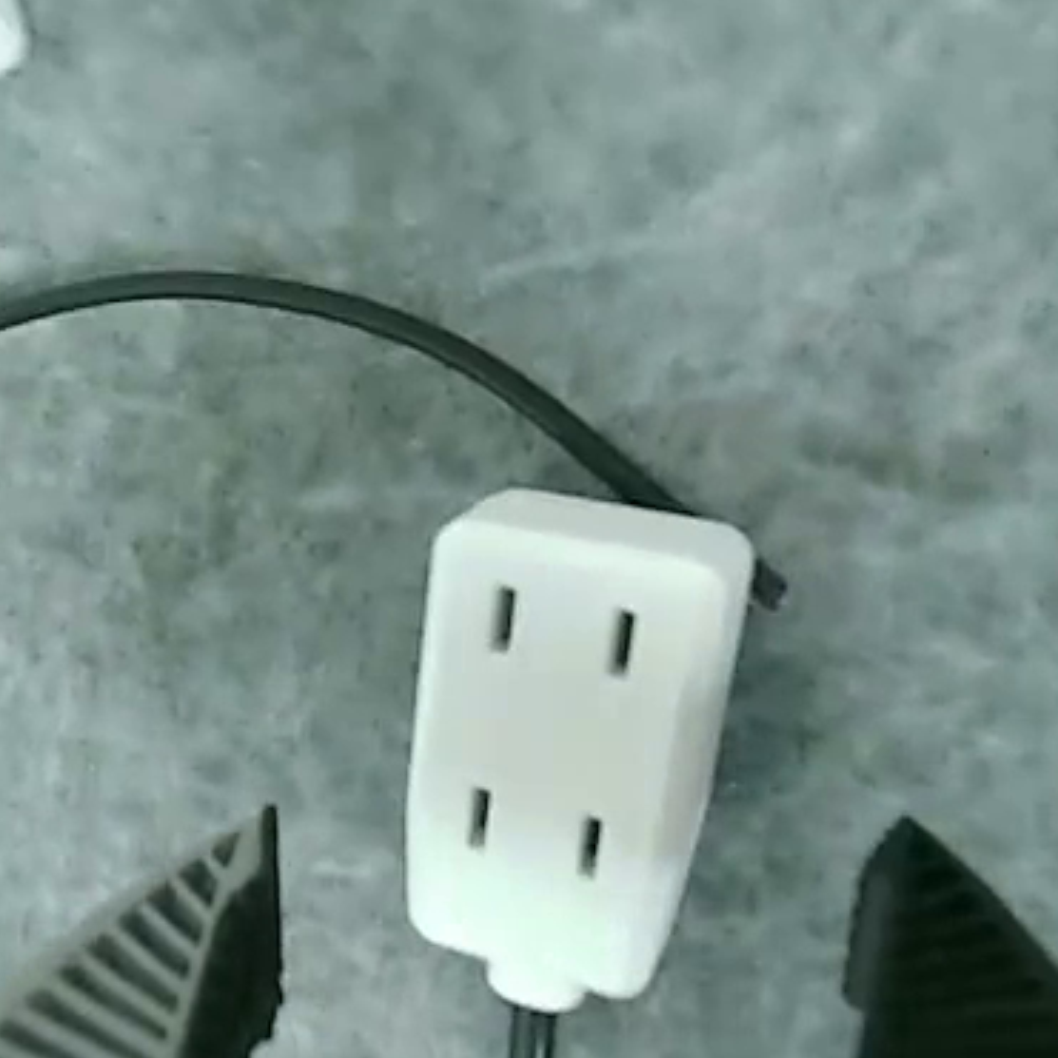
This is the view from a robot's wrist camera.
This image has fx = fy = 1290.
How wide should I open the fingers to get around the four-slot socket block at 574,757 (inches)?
Roughly 1.2 in.
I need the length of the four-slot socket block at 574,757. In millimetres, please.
It's 54 mm long.
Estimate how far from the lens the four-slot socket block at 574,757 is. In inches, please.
About 5.2 in from the camera.
